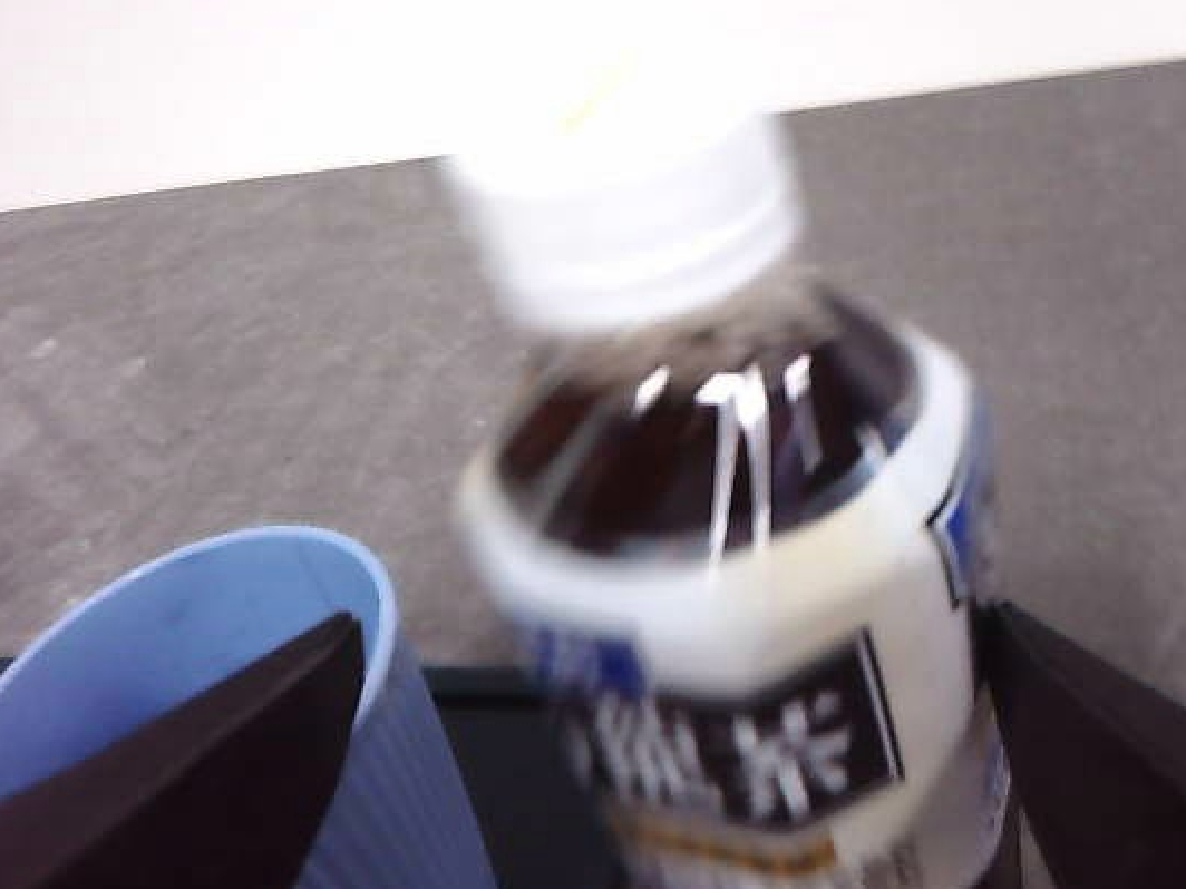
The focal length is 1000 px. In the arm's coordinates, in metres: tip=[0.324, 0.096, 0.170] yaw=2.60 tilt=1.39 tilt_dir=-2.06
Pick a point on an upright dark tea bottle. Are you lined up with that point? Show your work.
Upright dark tea bottle: pixel (723, 540)
Going straight down, the gripper lands at: (681, 641)
Gap right in the image ~ 0.012 m
Gap up in the image ~ -0.016 m (measured parallel to the ground, though from here the point appears above the landing spot)
Image right, in the arm's axes = (cos(yaw), sin(yaw)) = (cos(2.60), sin(2.60)) = (-0.857, 0.516)
Image up, in the arm's axes = (-sin(yaw), cos(yaw)) = (-0.516, -0.857)
Move = gap right * image right + gap up * image up = 0.012 * (-0.857, 0.516) + (-0.016) * (-0.516, -0.857) = (-0.002, 0.020) m
Target = tip + move = (0.324, 0.096) + (-0.002, 0.020) = (0.322, 0.116) m
Length of the move = sqrt((-0.002)**2 + 0.020**2) = 0.02010 m
Lined up (within 0.02 m)? 0.02010 >= 0.02, so no
